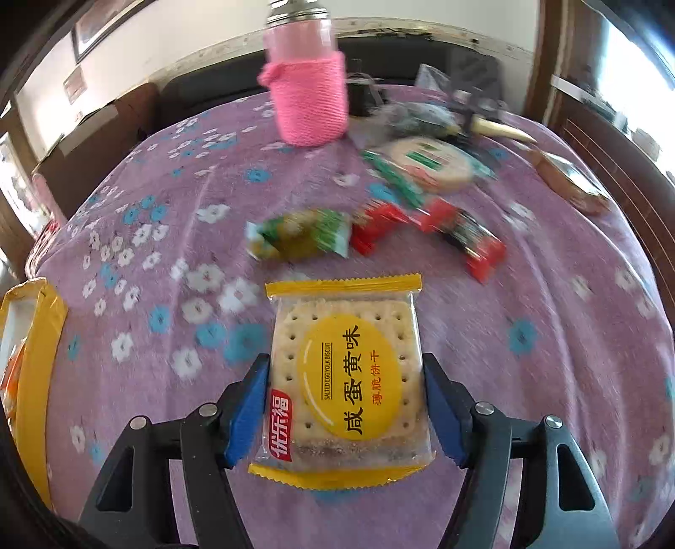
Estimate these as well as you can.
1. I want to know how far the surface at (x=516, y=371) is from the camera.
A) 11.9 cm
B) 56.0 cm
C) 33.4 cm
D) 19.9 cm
A
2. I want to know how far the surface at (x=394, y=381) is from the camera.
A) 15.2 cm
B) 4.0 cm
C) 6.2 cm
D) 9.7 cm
D
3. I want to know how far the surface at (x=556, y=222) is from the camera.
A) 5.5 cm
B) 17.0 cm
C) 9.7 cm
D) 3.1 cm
B
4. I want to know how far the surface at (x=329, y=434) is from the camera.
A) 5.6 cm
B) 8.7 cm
B
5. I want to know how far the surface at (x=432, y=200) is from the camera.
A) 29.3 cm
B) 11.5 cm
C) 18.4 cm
C
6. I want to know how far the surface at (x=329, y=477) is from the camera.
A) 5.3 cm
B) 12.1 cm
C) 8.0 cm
C
